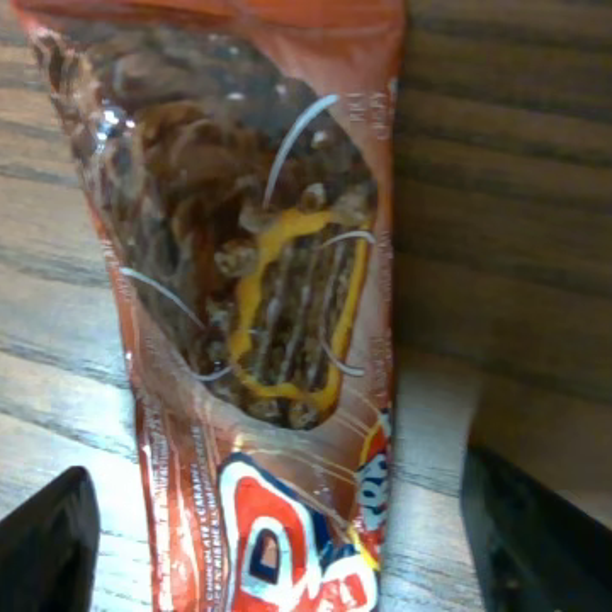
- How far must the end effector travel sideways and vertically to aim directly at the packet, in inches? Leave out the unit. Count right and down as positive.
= -0.2, -2.6
